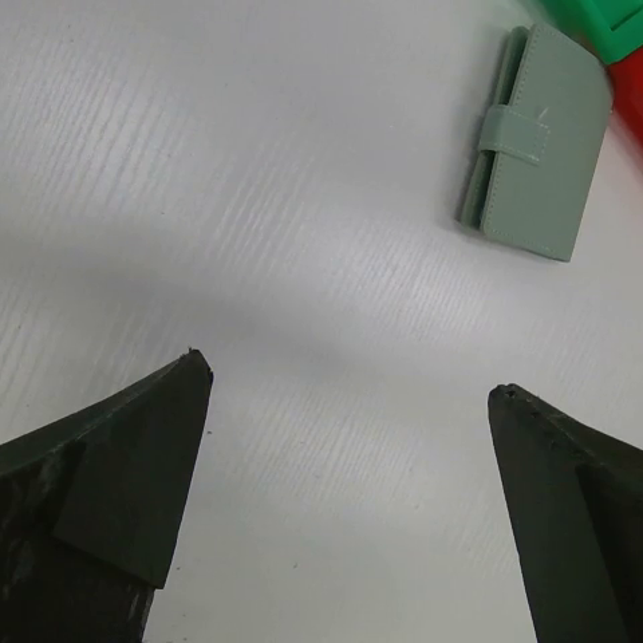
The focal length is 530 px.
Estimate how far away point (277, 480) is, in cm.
26.5
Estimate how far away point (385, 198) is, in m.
0.261
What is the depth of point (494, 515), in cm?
33.0
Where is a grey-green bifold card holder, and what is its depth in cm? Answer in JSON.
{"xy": [547, 119], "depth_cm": 26.4}
